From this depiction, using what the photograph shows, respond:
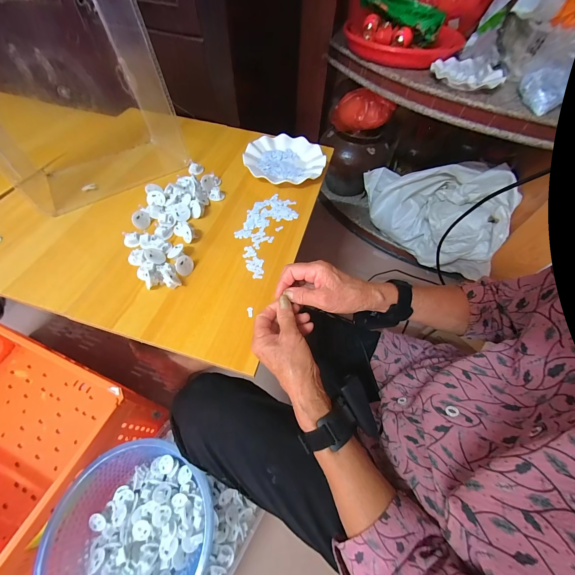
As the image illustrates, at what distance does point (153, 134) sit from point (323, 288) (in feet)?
1.983

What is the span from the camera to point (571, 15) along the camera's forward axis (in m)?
0.611

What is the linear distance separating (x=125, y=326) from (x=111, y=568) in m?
0.446

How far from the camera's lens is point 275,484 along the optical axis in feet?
1.084

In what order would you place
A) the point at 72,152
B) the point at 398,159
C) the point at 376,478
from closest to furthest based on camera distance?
the point at 376,478 → the point at 72,152 → the point at 398,159

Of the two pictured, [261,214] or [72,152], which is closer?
[261,214]

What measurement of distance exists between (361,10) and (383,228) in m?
0.678

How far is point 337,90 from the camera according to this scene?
1102 millimetres

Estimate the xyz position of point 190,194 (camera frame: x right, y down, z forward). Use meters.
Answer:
(-0.190, -0.182, 0.506)

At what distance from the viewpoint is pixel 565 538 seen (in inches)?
5.87

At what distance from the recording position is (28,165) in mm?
555

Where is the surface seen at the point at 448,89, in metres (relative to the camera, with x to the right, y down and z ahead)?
(0.422, -0.517, 0.675)

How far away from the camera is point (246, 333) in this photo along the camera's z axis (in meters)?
0.385

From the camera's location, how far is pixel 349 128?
0.975 metres

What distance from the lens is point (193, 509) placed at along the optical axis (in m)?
0.500

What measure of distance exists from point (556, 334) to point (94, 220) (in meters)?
0.704

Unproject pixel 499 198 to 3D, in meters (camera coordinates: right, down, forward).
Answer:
(0.687, -0.288, 0.835)

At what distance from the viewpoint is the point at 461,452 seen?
0.865 feet

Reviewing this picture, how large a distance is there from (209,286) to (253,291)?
71mm

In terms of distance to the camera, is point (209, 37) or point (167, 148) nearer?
point (167, 148)

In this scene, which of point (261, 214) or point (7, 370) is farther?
point (7, 370)

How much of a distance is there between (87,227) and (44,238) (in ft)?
0.225

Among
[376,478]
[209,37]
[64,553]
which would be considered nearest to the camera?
[376,478]
